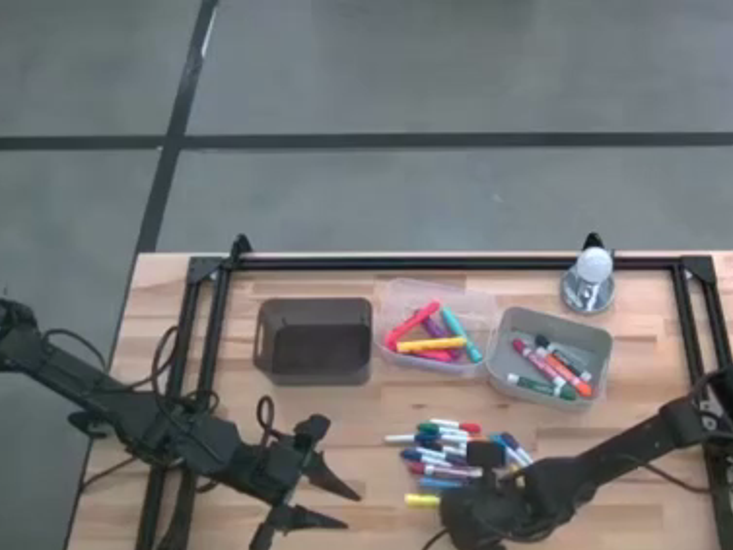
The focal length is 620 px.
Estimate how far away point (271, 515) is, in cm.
74.3
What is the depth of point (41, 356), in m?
0.71
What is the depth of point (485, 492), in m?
0.87
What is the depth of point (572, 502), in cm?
73.3
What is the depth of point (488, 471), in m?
0.92
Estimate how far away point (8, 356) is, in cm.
69.6
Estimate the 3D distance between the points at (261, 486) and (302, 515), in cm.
6.2
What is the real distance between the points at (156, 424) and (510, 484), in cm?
43.9
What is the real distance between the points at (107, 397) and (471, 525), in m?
0.46
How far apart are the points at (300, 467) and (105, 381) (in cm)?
25.0
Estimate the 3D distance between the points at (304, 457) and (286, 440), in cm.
7.9
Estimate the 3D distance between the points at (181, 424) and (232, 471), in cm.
9.6
